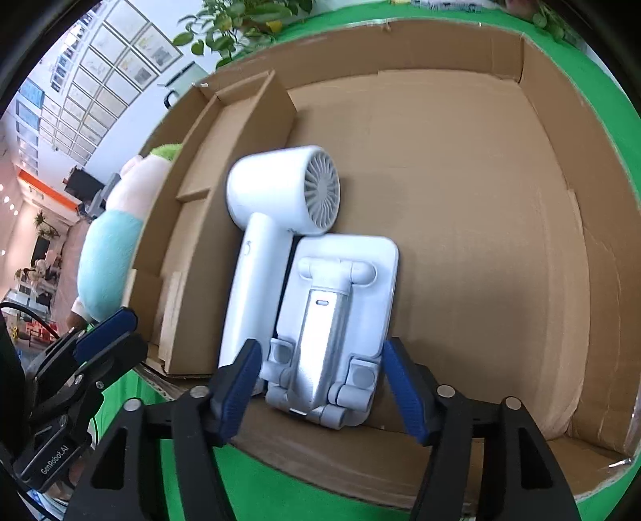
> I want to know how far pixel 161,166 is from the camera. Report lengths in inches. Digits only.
7.4
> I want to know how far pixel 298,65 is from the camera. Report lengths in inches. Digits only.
8.0
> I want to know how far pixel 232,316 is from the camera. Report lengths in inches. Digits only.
5.2
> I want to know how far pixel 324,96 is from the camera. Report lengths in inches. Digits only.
8.5
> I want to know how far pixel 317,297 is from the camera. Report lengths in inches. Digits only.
5.1
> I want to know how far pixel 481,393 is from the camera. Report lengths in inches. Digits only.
3.8
